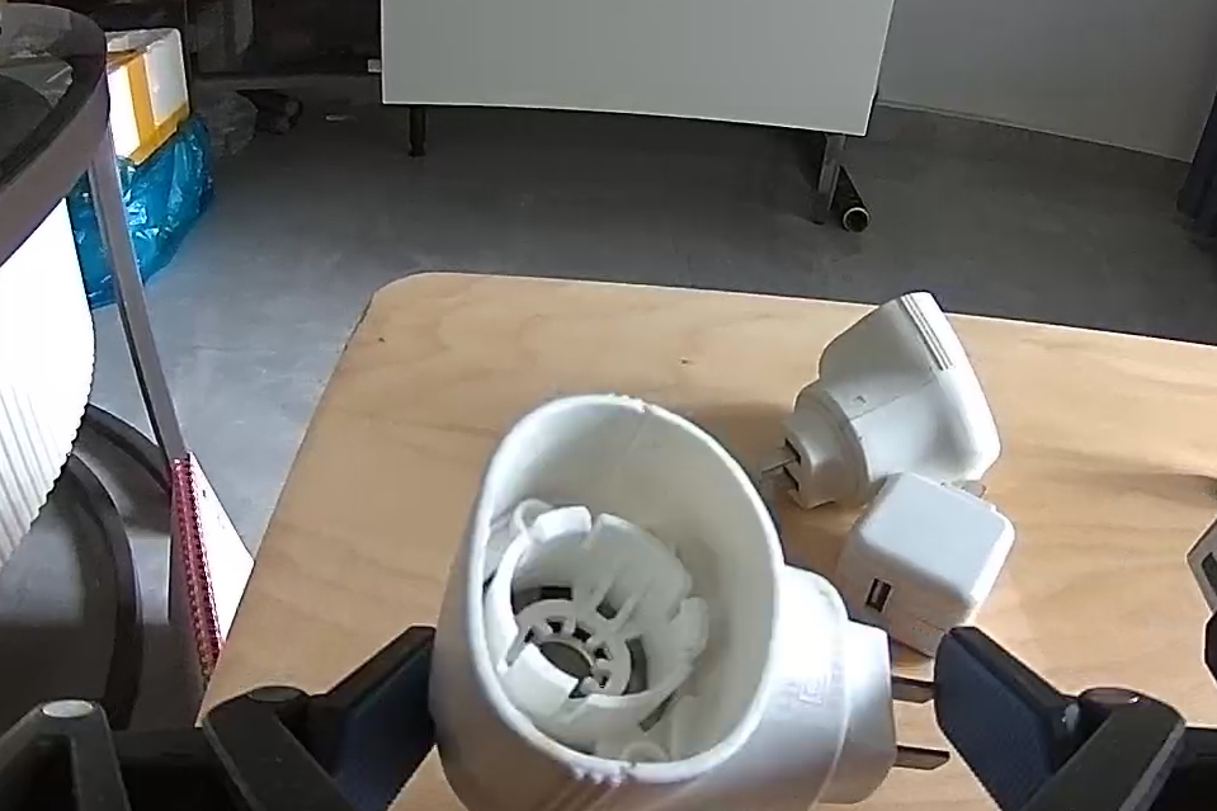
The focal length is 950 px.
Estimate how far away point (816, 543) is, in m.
0.265
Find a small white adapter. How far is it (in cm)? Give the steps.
Location: (923, 556)
Edges: (856, 524), (987, 596)
Size in the image = sqrt((987 - 856)^2 + (596 - 524)^2) = 149 px
Physical size ≈ 3.8 cm
Distance = focal length * physical size / size in the image = 950 * 3.8 / 149 = 24.2 cm
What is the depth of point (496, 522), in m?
0.112
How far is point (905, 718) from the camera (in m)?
0.226
